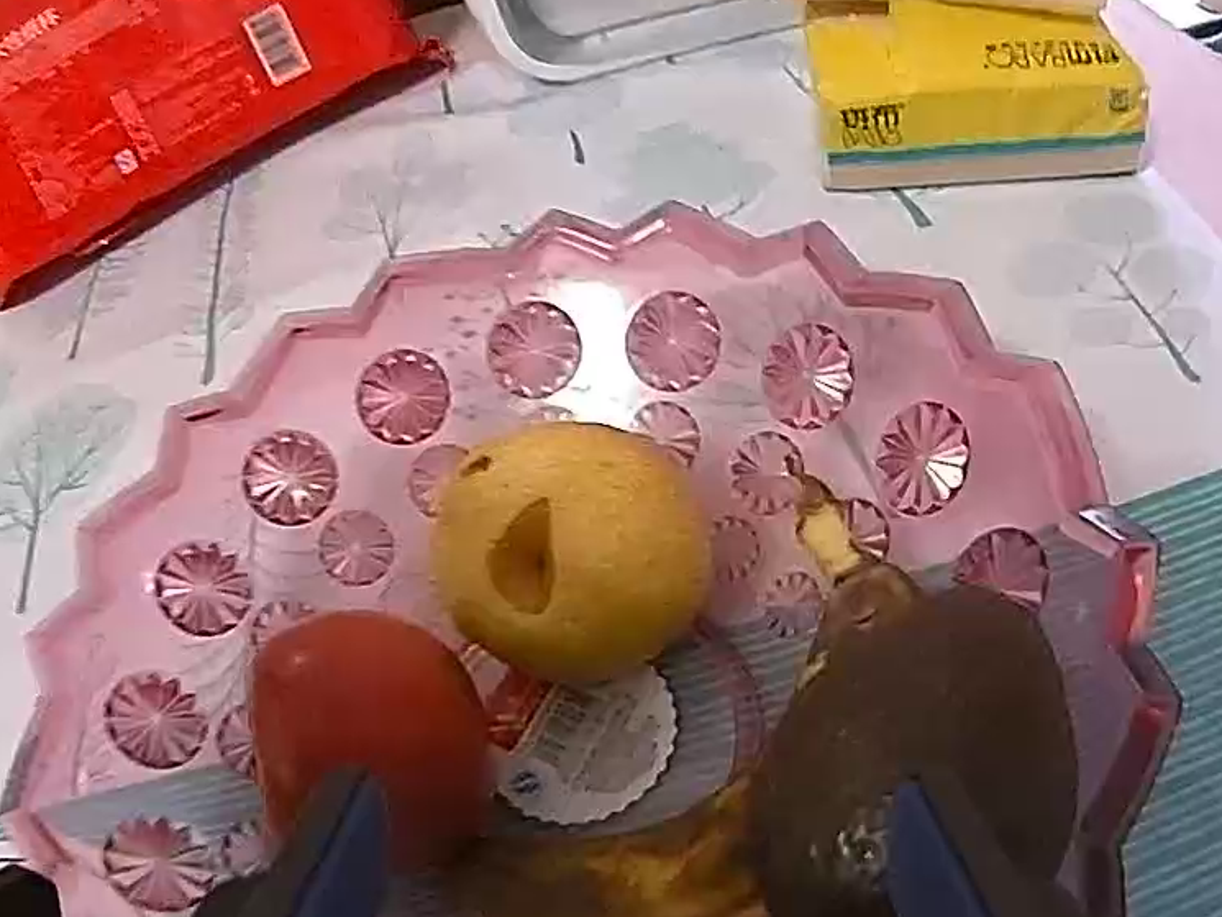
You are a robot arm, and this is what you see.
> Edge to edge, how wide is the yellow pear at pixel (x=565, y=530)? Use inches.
About 2.7 in.
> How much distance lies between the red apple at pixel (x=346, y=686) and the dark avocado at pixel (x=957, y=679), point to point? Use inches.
About 5.1 in, straight-line.
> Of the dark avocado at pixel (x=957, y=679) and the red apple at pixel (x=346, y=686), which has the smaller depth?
The dark avocado, I think.
